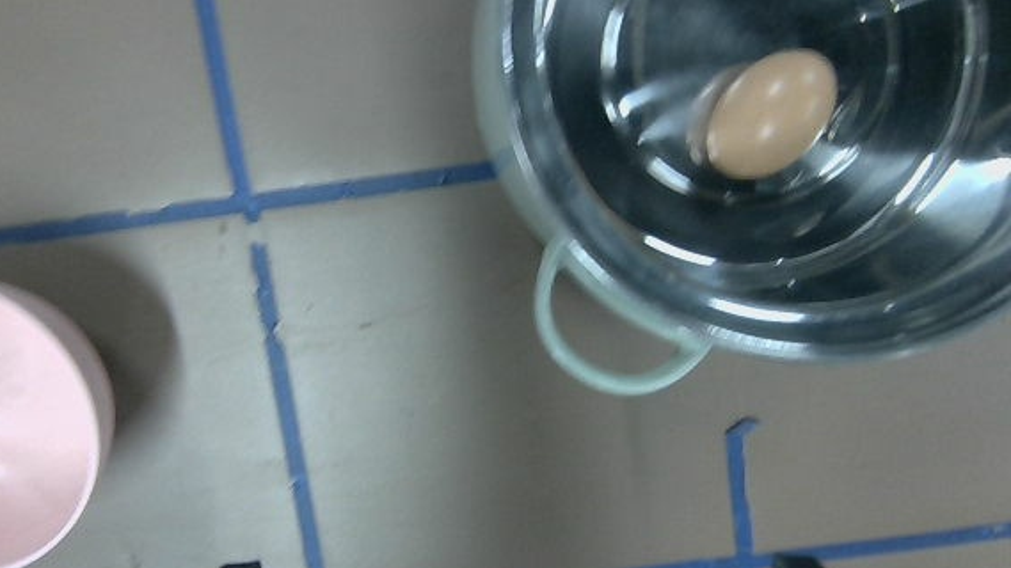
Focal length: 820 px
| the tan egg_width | 1.8 inches. |
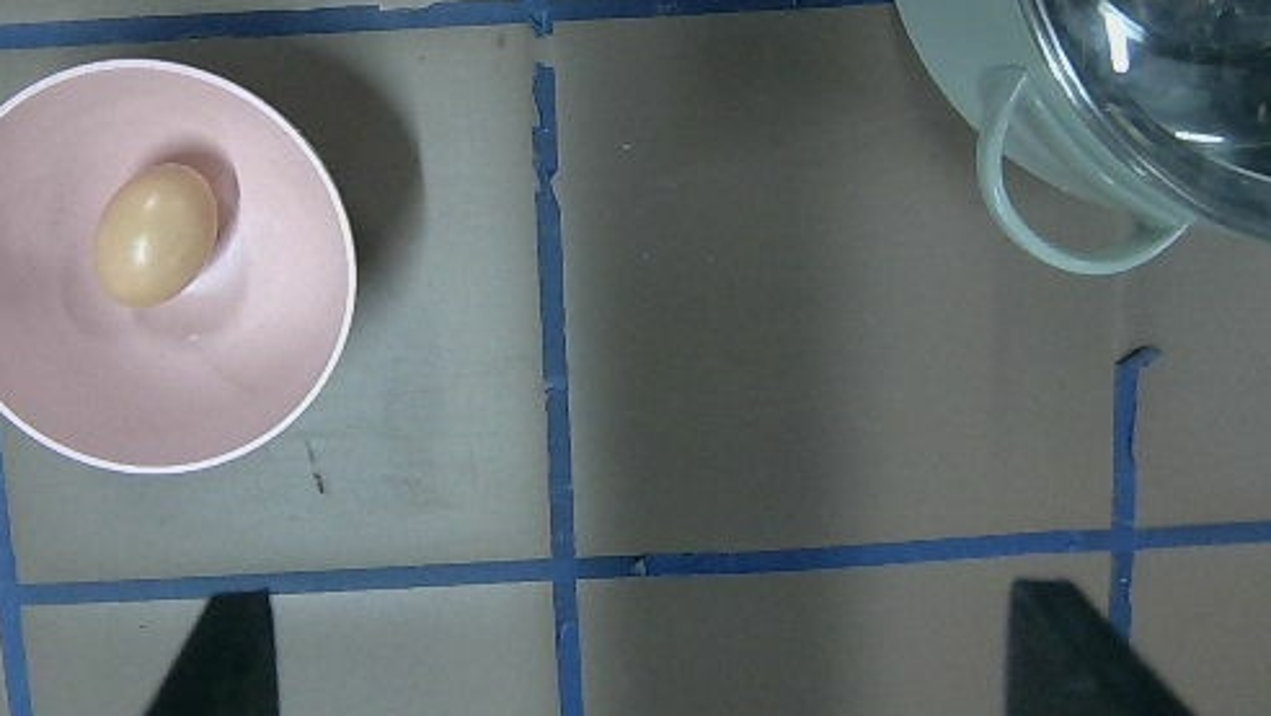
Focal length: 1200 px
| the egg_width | 2.1 inches. |
